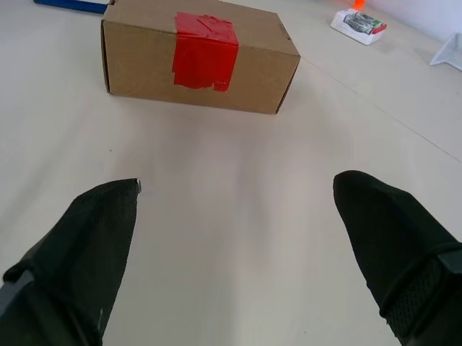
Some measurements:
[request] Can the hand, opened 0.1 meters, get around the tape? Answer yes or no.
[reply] Yes.
